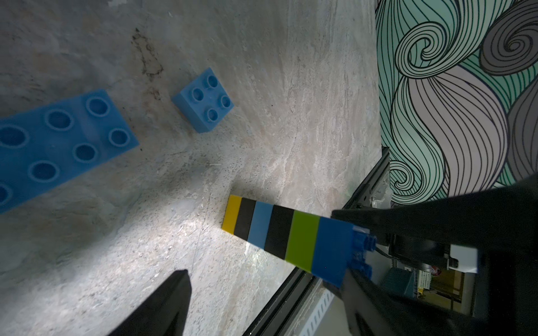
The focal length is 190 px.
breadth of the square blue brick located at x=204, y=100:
0.036 meters
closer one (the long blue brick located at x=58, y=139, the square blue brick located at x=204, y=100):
the long blue brick
